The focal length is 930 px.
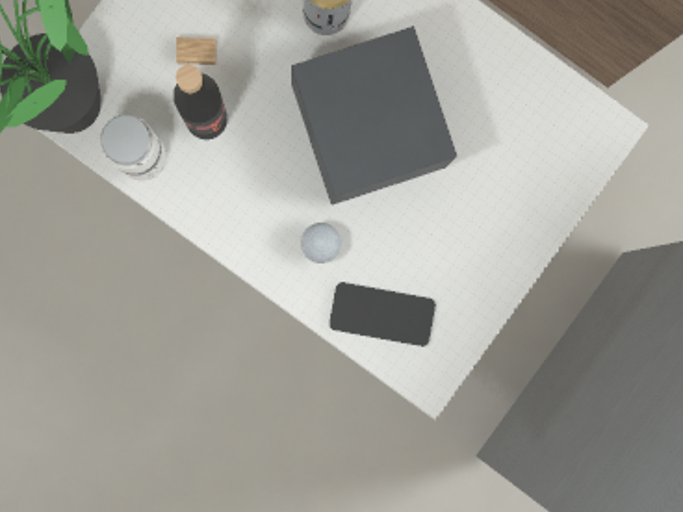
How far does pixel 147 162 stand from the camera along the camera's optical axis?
120.7 centimetres

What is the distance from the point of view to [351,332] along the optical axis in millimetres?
1306

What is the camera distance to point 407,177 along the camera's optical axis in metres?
1.285

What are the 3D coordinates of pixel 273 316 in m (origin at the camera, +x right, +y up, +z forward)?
(-0.146, -0.130, 1.985)

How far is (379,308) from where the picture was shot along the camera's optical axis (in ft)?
4.297

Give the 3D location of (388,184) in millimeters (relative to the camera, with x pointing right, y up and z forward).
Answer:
(65, 99, 1300)

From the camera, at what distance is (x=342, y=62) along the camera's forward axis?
1.238m

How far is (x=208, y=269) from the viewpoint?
6.510 feet

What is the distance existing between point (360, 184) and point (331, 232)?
3.34 inches

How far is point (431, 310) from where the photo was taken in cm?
131.4

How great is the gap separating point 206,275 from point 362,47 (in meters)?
0.867

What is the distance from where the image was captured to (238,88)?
4.354ft

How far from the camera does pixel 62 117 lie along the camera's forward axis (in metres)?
1.196

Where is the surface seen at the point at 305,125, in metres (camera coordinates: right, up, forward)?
(-0.052, 0.184, 1.318)
